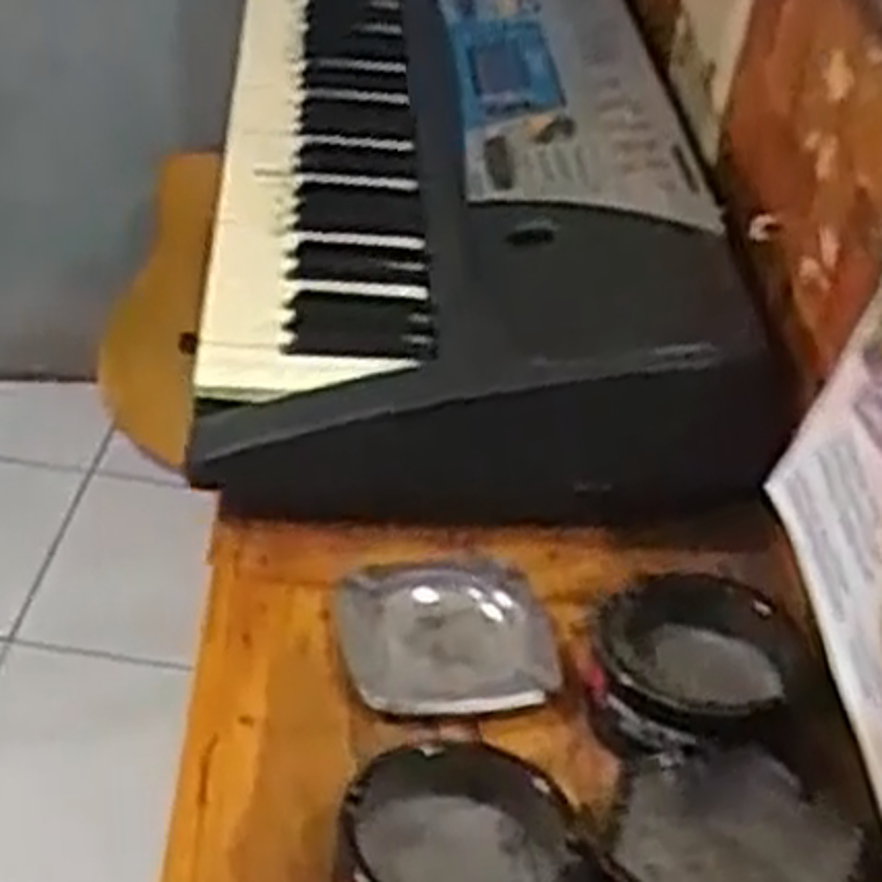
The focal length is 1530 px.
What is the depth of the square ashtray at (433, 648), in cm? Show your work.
Endpoints: (334, 637), (556, 637)
True span ≈ 11.6 cm
Span in pixels = 556 - 334 = 222 px
Depth = focal length × true span / span in pixels = 1530 × 11.6 / 222 = 79.9 cm
